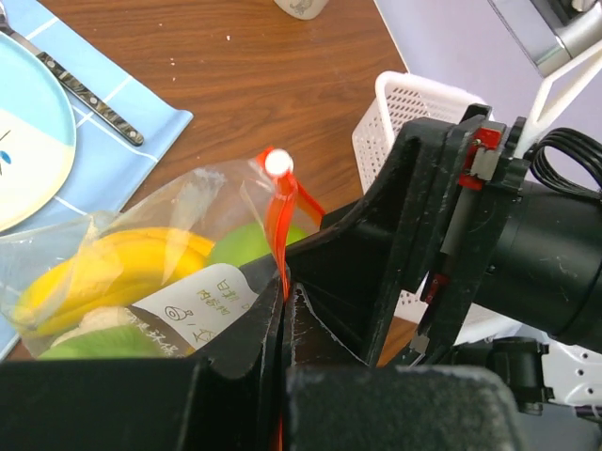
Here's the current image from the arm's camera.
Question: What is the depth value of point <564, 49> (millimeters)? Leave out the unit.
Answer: 113

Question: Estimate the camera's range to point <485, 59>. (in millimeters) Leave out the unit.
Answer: 637

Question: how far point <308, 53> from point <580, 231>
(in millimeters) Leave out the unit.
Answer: 508

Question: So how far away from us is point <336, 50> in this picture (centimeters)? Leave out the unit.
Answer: 58.6

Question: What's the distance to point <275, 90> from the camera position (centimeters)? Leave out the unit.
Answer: 49.7

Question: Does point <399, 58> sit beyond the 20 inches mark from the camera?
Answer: Yes.

